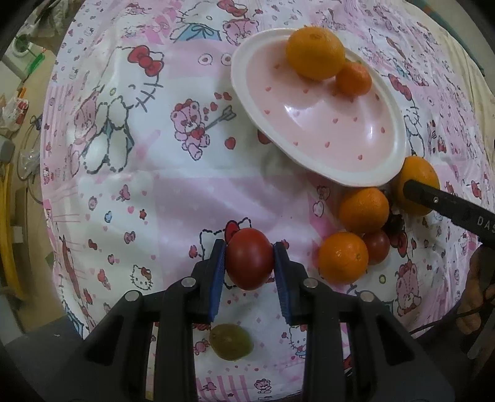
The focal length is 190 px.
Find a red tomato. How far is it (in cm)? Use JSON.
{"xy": [249, 263], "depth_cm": 10.4}
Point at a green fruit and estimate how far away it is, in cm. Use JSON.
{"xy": [230, 342], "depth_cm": 10.0}
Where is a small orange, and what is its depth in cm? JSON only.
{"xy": [353, 79], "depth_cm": 14.9}
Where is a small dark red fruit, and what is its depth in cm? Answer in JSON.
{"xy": [376, 246], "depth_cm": 13.3}
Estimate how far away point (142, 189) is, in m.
0.12
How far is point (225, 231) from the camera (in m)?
0.14
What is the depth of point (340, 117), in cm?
17.0
